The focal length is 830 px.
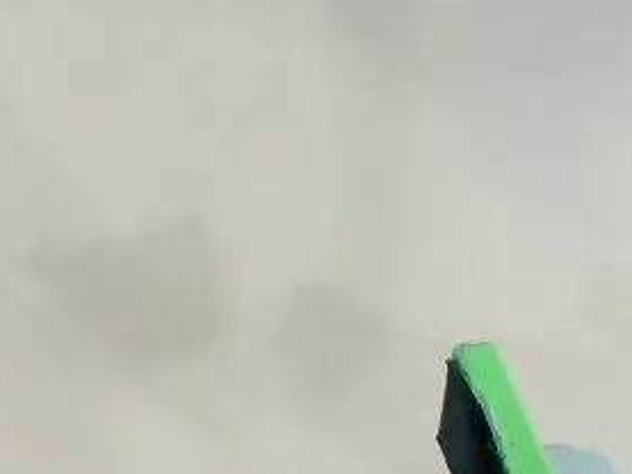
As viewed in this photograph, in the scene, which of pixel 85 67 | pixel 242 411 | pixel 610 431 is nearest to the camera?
pixel 85 67

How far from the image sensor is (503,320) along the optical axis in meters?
0.27

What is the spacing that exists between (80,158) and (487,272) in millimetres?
133

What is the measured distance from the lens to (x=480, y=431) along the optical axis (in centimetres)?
12.3

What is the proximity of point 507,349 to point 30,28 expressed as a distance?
0.18 m

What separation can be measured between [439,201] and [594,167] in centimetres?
5.7

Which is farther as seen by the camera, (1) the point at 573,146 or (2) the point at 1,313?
(1) the point at 573,146

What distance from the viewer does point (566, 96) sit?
0.863ft

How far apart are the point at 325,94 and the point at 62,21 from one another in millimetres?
82

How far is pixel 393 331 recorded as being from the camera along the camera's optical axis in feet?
0.86

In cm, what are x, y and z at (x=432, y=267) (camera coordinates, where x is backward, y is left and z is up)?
(-26.1, -3.7, -1.0)

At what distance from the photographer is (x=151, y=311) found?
9.71 inches

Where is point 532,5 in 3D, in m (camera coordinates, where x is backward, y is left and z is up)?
(-0.257, -0.072, 0.074)

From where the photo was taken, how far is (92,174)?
238mm

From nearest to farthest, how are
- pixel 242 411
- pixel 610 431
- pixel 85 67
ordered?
pixel 85 67
pixel 242 411
pixel 610 431

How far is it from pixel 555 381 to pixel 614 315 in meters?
0.03

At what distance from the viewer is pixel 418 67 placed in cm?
25.3

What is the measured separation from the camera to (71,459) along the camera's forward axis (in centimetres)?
24.8

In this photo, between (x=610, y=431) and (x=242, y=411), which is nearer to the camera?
(x=242, y=411)

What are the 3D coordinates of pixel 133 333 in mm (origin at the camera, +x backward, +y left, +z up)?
(-246, 55, -30)

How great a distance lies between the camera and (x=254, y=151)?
0.809ft

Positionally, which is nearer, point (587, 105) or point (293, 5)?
point (293, 5)

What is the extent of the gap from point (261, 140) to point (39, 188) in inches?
2.68
